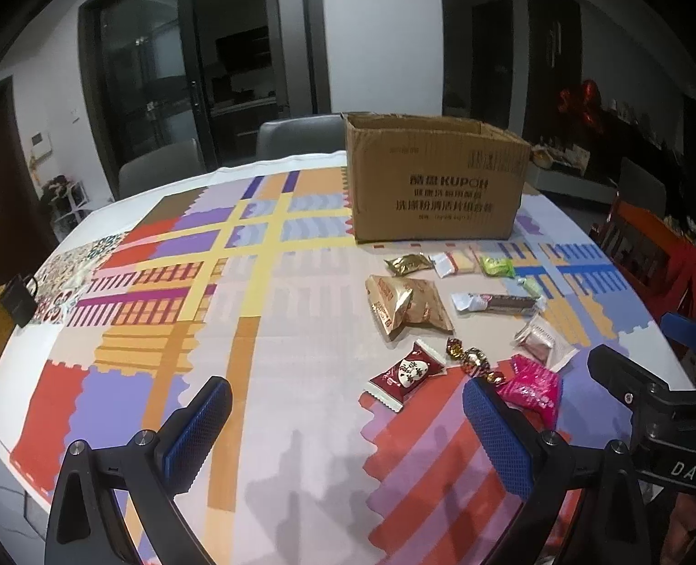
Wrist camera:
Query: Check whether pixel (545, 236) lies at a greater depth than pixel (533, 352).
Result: Yes.
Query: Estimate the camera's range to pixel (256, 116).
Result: 111 in.
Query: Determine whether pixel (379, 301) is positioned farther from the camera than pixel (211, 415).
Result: Yes.
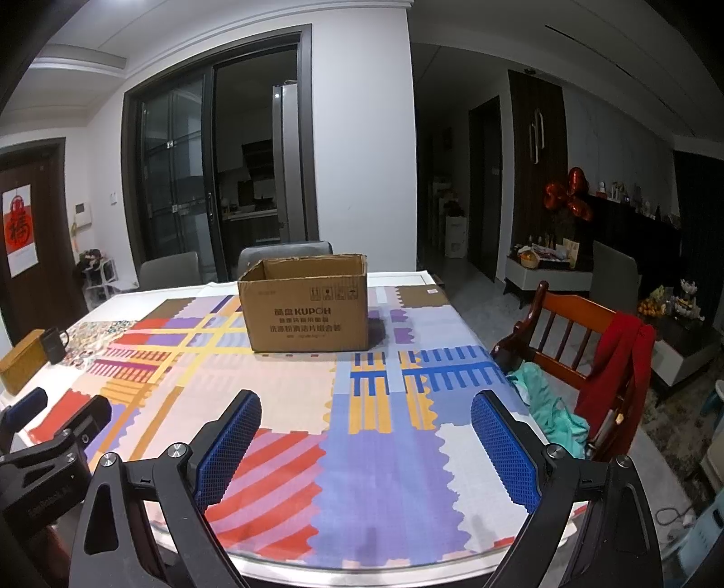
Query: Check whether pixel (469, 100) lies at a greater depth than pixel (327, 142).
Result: Yes.
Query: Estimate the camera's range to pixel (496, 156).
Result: 97 in.
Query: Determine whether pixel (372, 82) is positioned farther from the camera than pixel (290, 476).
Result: Yes.
